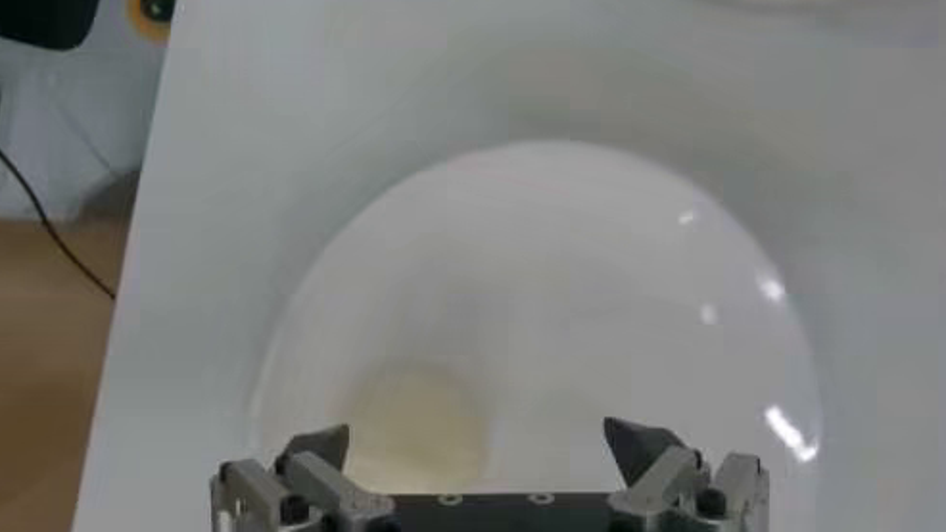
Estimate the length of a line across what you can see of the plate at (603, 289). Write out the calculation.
True span ≈ 28.7 cm
Opposite edges: (295, 294), (810, 362)
Span in pixels = √((810 − 295)² + (362 − 294)²) = 519 px
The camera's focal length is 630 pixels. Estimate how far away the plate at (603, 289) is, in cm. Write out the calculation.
Depth = focal length × true span / span in pixels = 630 × 28.7 / 519 = 34.8 cm
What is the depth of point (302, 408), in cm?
32.1
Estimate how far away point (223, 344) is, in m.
0.326
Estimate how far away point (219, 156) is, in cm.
32.5
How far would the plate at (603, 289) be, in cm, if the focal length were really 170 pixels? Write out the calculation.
Depth = focal length × true span / span in pixels = 170 × 28.7 / 519 = 9.4 cm
